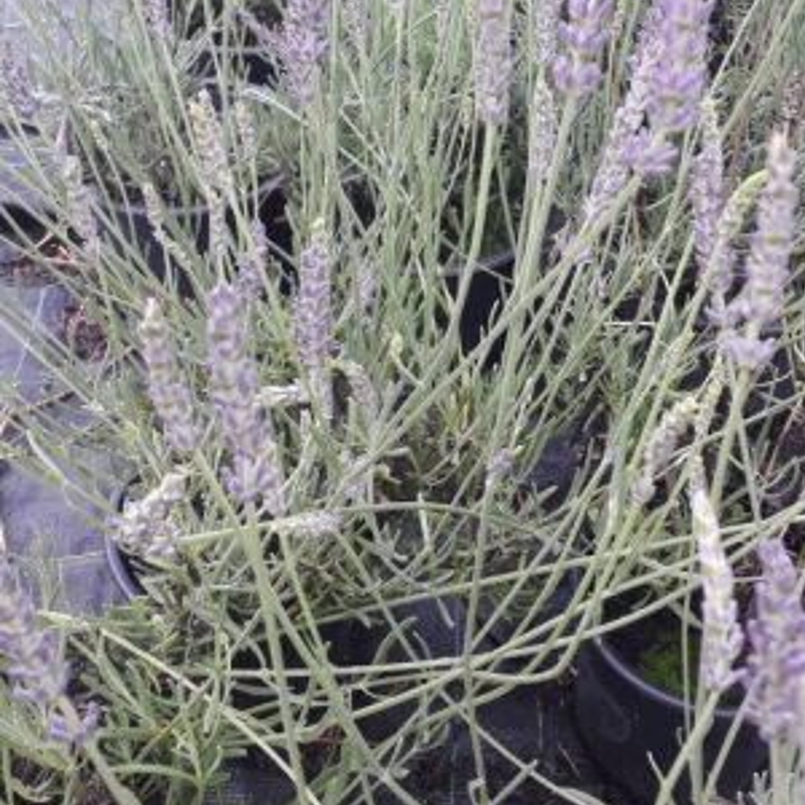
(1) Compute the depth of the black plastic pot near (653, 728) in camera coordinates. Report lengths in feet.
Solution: 4.2 ft
